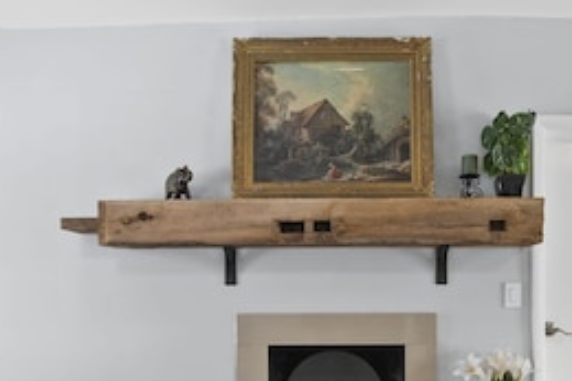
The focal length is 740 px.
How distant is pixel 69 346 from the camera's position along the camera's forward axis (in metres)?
3.42

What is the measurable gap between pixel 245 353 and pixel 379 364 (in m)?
0.64

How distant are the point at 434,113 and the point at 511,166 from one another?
0.47m

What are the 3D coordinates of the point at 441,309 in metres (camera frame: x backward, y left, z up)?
(-3.32, -0.72, -0.55)

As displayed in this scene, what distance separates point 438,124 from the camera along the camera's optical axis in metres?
3.43

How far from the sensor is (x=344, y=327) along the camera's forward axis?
3.33 m

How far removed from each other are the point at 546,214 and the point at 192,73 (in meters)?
1.78

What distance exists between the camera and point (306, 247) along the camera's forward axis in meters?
3.33

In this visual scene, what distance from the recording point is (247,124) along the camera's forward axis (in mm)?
3422

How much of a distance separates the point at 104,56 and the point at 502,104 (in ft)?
6.10

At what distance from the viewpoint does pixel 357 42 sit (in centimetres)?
344

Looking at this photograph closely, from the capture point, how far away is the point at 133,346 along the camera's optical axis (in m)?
3.40

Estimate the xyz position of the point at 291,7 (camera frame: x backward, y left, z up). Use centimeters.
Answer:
(-342, -3, 79)

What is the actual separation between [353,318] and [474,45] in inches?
54.4

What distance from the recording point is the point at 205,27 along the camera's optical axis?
11.8 feet

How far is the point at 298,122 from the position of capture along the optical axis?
11.2ft

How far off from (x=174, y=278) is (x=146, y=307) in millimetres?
187

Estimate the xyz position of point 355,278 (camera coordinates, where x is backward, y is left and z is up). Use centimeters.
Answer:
(-337, -32, -41)
